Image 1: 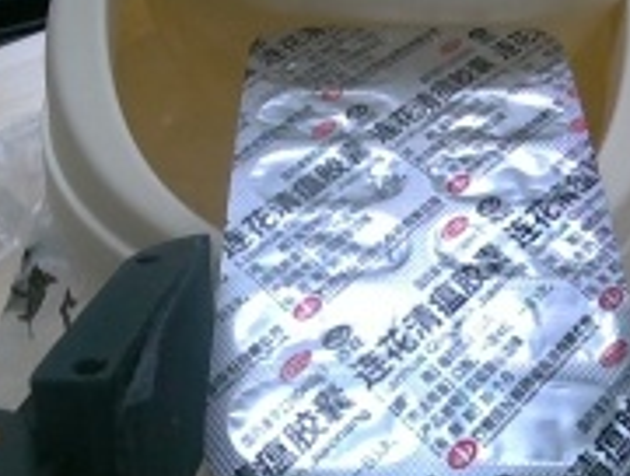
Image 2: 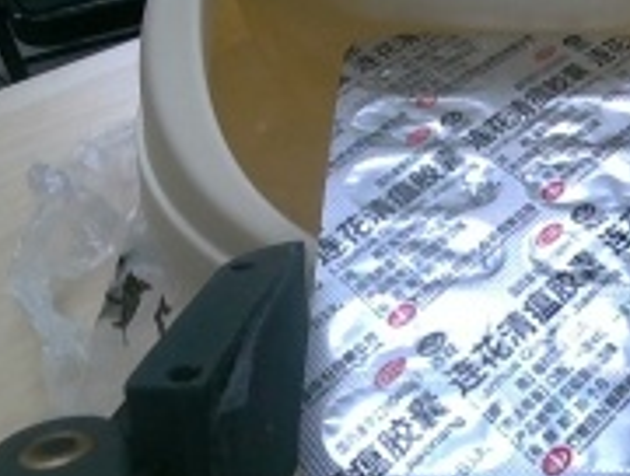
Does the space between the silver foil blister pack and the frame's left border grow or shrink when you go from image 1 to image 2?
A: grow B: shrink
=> A
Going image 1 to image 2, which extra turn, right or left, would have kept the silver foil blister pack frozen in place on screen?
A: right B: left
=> A
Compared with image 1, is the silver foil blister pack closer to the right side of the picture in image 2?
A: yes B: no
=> A
